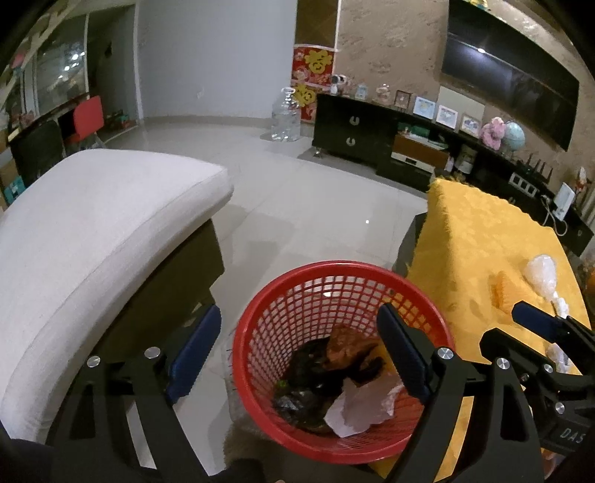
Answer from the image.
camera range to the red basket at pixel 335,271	25.7 centimeters
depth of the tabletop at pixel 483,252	30.3 centimeters
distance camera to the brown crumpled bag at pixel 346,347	25.3 centimeters
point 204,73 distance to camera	168.6 centimeters
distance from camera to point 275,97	166.8 centimeters
